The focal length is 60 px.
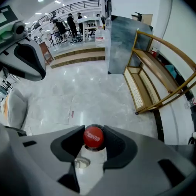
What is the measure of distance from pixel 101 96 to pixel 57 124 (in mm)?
673

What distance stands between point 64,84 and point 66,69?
52.3 cm

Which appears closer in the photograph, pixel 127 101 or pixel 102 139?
pixel 102 139

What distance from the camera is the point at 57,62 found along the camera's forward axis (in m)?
1.185

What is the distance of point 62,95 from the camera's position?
0.791 m

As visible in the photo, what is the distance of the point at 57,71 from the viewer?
113.4 cm

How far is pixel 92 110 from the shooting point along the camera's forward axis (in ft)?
2.198

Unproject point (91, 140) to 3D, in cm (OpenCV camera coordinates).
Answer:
(-1.1, 7.0, 8.2)

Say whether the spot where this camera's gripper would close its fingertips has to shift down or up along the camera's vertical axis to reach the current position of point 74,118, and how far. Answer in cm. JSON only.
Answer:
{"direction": "down", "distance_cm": 18.8}

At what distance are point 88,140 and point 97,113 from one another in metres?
0.580

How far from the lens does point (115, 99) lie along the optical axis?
729 mm

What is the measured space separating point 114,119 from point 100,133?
57.6 centimetres

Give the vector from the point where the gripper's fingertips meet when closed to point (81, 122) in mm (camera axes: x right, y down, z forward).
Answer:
(-176, 222, 501)

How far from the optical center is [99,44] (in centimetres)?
119.8

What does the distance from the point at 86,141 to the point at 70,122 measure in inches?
25.28

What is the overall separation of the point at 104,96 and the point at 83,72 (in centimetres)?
64.3

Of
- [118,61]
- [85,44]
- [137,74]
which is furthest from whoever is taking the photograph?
[85,44]

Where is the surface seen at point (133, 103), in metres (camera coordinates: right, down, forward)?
(0.467, 0.076, 0.694)

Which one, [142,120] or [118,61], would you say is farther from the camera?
[118,61]

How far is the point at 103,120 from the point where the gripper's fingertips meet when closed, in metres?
0.549

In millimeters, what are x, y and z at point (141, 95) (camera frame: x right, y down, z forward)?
(457, -26, 529)

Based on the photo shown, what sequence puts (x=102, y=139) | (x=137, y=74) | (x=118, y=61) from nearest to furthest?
(x=102, y=139) < (x=118, y=61) < (x=137, y=74)

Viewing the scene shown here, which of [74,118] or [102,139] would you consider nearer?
[102,139]

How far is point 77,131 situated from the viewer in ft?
0.285

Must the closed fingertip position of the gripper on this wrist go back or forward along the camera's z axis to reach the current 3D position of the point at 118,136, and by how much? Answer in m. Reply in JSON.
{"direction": "back", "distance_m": 0.035}

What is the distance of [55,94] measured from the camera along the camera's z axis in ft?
2.652

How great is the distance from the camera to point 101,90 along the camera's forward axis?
81.0 centimetres
